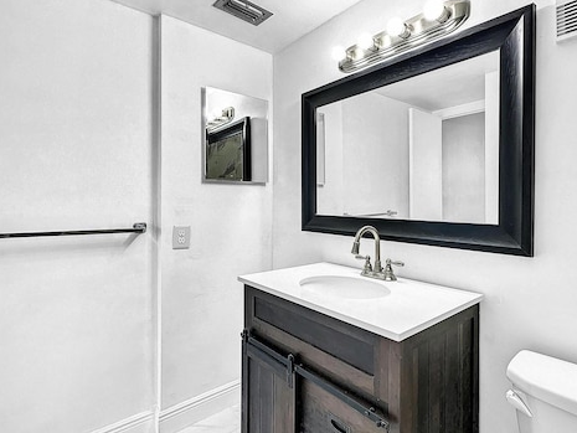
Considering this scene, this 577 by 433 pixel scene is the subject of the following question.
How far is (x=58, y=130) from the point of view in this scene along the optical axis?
1.55 metres

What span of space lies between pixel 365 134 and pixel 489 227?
27.7 inches

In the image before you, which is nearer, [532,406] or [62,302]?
[532,406]

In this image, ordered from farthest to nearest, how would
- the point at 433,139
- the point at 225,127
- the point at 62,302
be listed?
the point at 225,127 → the point at 62,302 → the point at 433,139

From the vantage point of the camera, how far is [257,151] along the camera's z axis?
6.98ft

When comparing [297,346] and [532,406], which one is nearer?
[532,406]

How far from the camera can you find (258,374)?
55.1 inches

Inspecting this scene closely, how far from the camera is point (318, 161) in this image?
1858 mm

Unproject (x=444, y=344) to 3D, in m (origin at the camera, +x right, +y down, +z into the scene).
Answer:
(0.47, 0.38, 1.05)

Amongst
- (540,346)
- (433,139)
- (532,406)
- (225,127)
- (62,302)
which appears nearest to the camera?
(532,406)

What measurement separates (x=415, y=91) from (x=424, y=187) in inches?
15.7

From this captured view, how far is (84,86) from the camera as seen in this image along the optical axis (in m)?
1.61

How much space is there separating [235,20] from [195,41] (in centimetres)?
25

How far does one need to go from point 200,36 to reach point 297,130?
73cm

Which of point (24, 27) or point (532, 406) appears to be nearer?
point (532, 406)

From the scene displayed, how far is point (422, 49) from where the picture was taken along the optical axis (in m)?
1.31

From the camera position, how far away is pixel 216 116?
1.96m

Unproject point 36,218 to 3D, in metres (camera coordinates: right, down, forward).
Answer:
(-1.06, 0.01, 1.52)

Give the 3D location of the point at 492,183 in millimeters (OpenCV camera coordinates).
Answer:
(687, -115, 1143)

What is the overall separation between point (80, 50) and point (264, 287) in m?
1.35

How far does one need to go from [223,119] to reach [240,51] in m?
0.44

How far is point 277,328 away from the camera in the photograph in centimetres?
131

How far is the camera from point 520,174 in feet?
3.46
